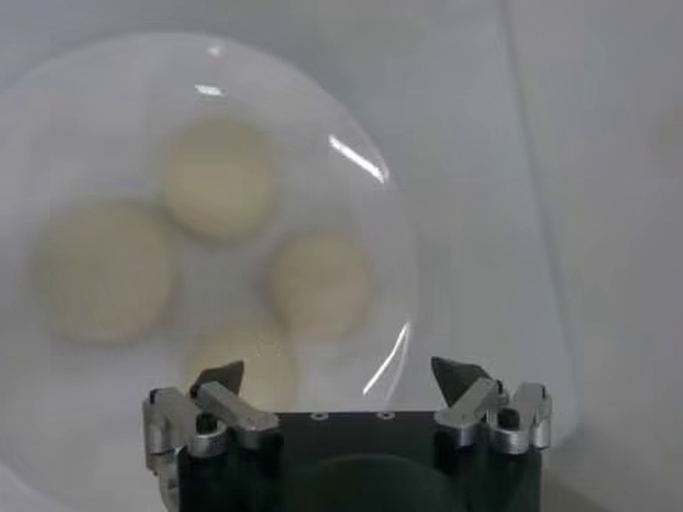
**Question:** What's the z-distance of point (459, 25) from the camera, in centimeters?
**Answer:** about 47 cm

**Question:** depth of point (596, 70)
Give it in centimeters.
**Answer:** about 45 cm

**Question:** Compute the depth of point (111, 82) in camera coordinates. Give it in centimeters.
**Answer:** about 28 cm

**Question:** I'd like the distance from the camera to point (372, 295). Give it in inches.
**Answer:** about 15 in

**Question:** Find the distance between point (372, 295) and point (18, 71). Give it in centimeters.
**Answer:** about 28 cm

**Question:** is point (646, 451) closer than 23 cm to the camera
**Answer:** no

